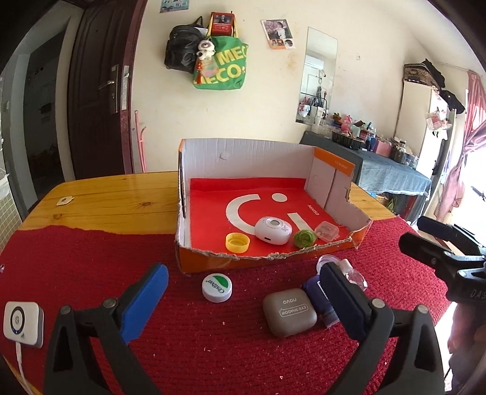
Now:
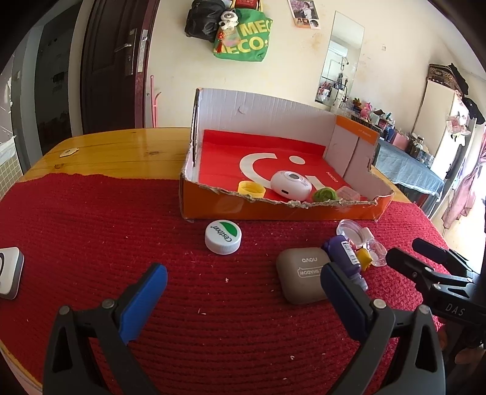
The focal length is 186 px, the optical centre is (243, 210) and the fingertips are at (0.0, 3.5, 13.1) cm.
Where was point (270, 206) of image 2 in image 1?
[253, 261]
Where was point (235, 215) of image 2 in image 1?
[225, 267]
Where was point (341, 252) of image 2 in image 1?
[317, 291]
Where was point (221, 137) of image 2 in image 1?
[207, 184]
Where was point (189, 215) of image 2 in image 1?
[187, 271]
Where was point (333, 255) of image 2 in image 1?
[311, 293]
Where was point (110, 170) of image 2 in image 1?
[108, 224]
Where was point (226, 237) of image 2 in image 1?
[219, 289]
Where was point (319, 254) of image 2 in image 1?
[298, 294]
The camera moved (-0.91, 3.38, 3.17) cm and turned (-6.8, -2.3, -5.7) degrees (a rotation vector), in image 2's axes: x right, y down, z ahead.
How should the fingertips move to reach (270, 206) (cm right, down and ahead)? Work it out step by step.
In image 1: (253, 261)
Lens distortion: small
With the camera's turn undone = (253, 261) rotated by (6.8, 2.3, 5.7) degrees = (256, 239)
Shift in y = 239 - 206 = 33 px
Pixels from centre = 239 - 210 = 29 px
Depth = (focal length * move down - pixels from centre * move ahead) / shift = (186 * 3.38 - 29 * 3.17) / 33 = (628.68 - 91.93) / 33 = 536.75 / 33 = 16.3 cm
Right of the camera = (x - centre x) * depth / focal length = (270 - 243) * 16.3 / 186 = 2.4 cm
Down from the camera = (y - centre y) * depth / focal length = (206 - 210) * 16.3 / 186 = -0.4 cm
Offset = (right, down, depth) - fingertips = (2.4, -0.4, 16.3) - (0.0, 3.5, 13.1) = (2.4, -3.9, 3.2) cm
Between the fingers? no
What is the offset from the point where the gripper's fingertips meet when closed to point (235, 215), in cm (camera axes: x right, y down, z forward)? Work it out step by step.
In image 1: (225, 267)
Lens distortion: too large to triangulate
Estimated depth: about 17.8 cm
Right of the camera = (x - centre x) * depth / focal length = (235 - 243) * 17.8 / 186 = -0.8 cm
Down from the camera = (y - centre y) * depth / focal length = (215 - 210) * 17.8 / 186 = 0.5 cm
Offset = (right, down, depth) - fingertips = (-0.8, 0.5, 17.8) - (0.0, 3.5, 13.1) = (-0.8, -3.0, 4.7) cm
Between the fingers? no
